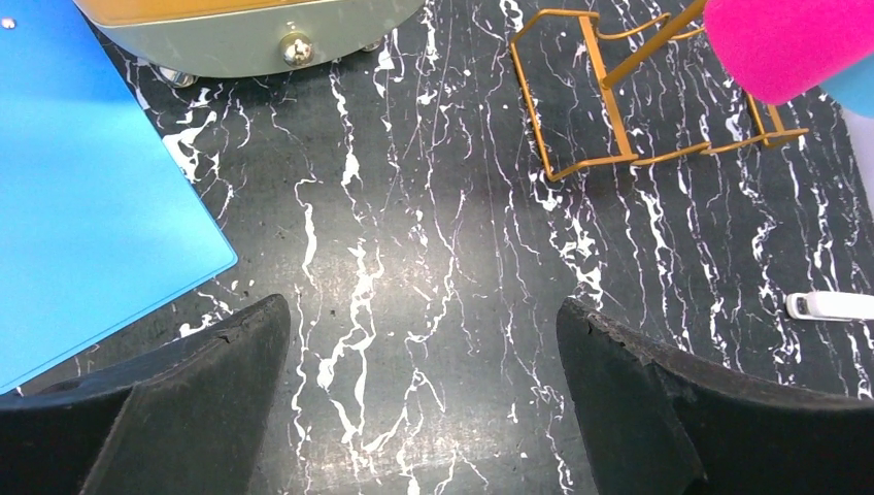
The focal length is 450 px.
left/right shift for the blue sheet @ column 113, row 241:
Left 0.21 m
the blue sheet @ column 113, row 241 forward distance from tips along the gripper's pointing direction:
0.11 m
